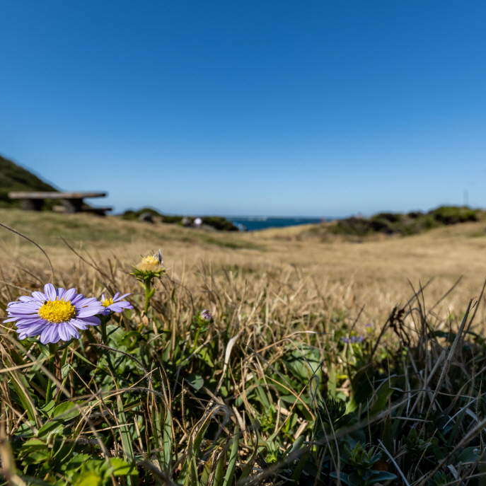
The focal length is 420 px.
I'm wondering how far the purple daisy flower @ (54, 314) is from the surface at (314, 364). Use centimeters. Just the number. 12
What is the distance between the camera and the purple daisy flower @ (54, 314), in centimeters? Just the number. 17
Estimate the real-world distance between the surface at (281, 419) and the surface at (269, 310). Use centimeters. Just the number. 5
